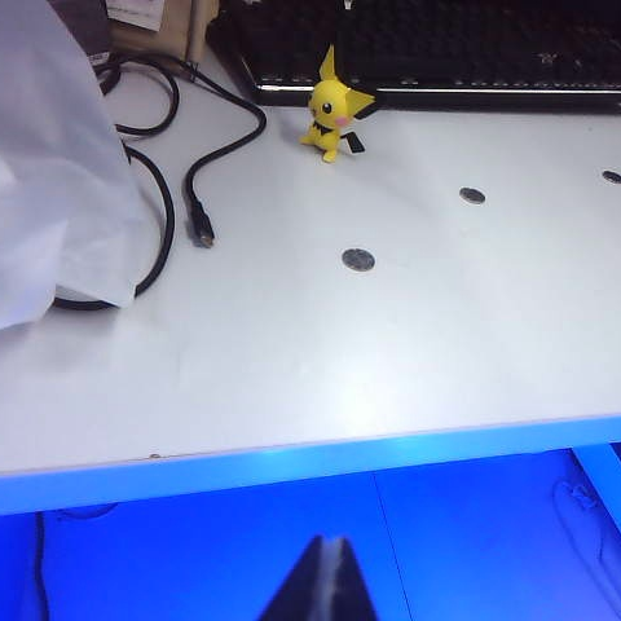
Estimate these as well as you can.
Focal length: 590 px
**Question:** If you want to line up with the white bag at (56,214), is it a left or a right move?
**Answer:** Left

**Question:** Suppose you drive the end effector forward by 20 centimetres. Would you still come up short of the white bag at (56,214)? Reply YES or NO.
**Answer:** NO

